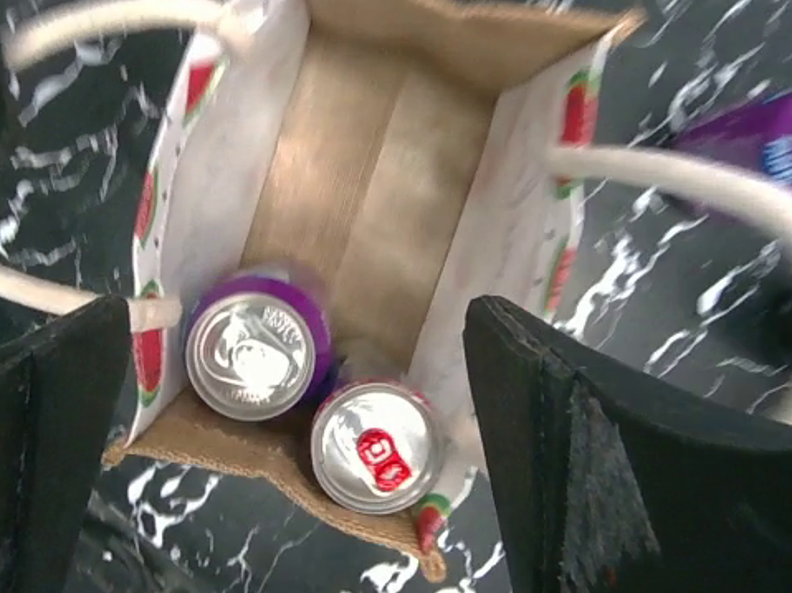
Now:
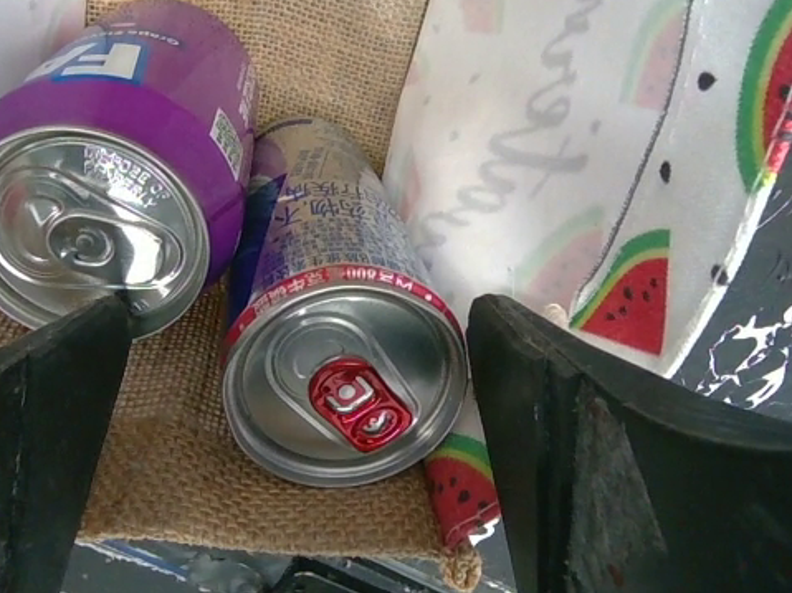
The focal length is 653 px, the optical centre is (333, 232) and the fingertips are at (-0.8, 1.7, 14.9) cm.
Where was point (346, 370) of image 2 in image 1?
[378, 436]
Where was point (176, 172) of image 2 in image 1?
[305, 325]
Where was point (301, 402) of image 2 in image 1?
[352, 452]
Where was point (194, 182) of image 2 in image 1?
[312, 332]
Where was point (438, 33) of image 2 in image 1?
[442, 292]
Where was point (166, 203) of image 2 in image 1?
[296, 343]
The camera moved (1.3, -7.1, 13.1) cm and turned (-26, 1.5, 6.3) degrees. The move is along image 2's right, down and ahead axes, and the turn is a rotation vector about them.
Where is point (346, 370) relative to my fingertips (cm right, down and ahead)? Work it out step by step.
Same point in image 1: (378, 436)
Lens distortion: small
Without the rotation = (378, 436) rotated by (26, -1.5, -6.3) degrees = (365, 128)
Disparity in y = 128 - 370 = -242 px
Pixels from centre = 128 - 232 = -104 px
Depth = (focal length * move down - pixels from centre * move ahead) / disparity = (653 * (-7.1) - (-104) * 13.1) / (-242) = (-4636.3 - (-1362.4)) / (-242) = -3273.9 / (-242) = 13.5 cm
Right of the camera = (x - centre x) * depth / focal length = (346 - 333) * 13.5 / 653 = 0.3 cm
Down from the camera = (y - centre y) * depth / focal length = (370 - 232) * 13.5 / 653 = 2.9 cm
Offset = (right, down, depth) - fingertips = (0.3, 2.9, 13.5) - (-0.8, 1.7, 14.9) = (1.1, 1.2, -1.4) cm
Between the fingers? yes
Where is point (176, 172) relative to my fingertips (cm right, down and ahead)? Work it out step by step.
Same point in image 1: (305, 325)
Lens distortion: small
Without the rotation = (305, 325) rotated by (26, -1.5, -6.3) degrees = (280, 25)
Disparity in y = 25 - 172 = -147 px
Pixels from centre = 25 - 232 = -207 px
Depth = (focal length * move down - pixels from centre * move ahead) / disparity = (653 * (-7.1) - (-207) * 13.1) / (-147) = (-4636.3 - (-2711.7)) / (-147) = -1924.6 / (-147) = 13.1 cm
Right of the camera = (x - centre x) * depth / focal length = (176 - 333) * 13.1 / 653 = -3.1 cm
Down from the camera = (y - centre y) * depth / focal length = (172 - 232) * 13.1 / 653 = -1.2 cm
Offset = (right, down, depth) - fingertips = (-3.1, -1.2, 13.1) - (-0.8, 1.7, 14.9) = (-2.3, -2.9, -1.8) cm
Between the fingers? no
